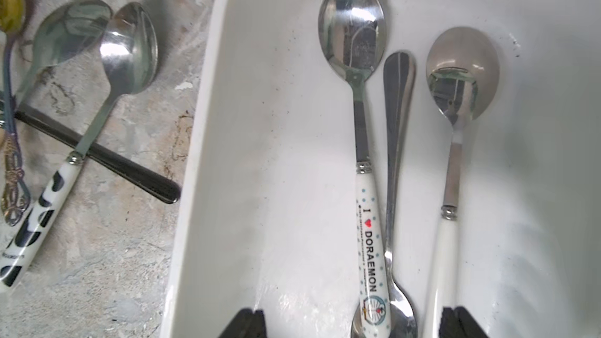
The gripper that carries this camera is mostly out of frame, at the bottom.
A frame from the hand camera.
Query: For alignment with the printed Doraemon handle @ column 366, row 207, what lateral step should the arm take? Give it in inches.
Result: 0.5 to the right
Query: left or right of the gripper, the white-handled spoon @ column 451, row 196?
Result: right
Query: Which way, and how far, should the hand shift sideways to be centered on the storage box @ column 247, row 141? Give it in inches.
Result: 2.1 to the left
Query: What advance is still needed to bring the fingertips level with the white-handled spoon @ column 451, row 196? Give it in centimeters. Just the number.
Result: 9.2
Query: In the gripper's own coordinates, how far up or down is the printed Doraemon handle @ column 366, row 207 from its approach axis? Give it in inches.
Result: 1.4 down
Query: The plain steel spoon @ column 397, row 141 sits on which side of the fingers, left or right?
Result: right
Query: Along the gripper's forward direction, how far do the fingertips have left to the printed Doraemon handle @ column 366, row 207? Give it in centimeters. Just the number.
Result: 9.3
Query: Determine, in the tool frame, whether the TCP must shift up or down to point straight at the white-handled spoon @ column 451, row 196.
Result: down
